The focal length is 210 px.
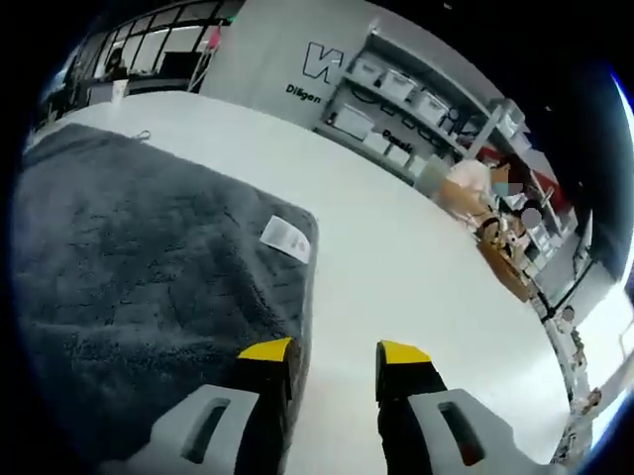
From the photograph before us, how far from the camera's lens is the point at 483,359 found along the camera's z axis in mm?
198

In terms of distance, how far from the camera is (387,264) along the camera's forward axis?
0.726 ft

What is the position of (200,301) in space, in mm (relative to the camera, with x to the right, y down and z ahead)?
(-71, 30, 98)

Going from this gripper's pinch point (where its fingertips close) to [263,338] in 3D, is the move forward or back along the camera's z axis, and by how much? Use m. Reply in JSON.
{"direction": "back", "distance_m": 0.024}

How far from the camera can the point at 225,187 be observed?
0.538ft

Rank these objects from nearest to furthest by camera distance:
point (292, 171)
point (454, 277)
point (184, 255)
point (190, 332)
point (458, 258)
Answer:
1. point (190, 332)
2. point (184, 255)
3. point (292, 171)
4. point (454, 277)
5. point (458, 258)

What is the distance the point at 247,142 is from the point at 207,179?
12.4 cm

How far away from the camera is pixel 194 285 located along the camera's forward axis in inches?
4.01

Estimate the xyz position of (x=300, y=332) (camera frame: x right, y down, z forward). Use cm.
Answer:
(-1.7, 5.1, 11.8)

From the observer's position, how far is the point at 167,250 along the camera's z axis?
103 millimetres

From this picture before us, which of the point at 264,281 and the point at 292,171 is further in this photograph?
the point at 292,171

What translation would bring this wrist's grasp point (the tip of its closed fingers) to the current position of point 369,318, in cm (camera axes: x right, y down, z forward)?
(2.1, 0.1, 3.0)

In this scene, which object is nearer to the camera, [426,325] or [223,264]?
[223,264]

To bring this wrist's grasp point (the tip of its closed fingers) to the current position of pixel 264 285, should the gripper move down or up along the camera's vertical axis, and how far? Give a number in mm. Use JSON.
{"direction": "up", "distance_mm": 31}

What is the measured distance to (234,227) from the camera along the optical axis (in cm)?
14.3

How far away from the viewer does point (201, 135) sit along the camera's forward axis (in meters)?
0.209

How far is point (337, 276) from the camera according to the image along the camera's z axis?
171mm

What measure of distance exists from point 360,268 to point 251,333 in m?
0.118

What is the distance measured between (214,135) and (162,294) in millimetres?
231

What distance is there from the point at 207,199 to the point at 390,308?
0.182 m

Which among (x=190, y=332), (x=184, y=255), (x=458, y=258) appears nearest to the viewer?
(x=190, y=332)

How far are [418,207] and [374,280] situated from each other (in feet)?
1.069

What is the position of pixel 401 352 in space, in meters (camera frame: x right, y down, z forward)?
(0.035, 0.051, 0.087)

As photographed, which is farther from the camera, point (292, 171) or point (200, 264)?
point (292, 171)

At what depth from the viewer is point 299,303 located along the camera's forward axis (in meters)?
0.131

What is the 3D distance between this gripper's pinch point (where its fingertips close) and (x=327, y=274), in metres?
0.052

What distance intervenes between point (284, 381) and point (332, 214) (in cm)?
18.5
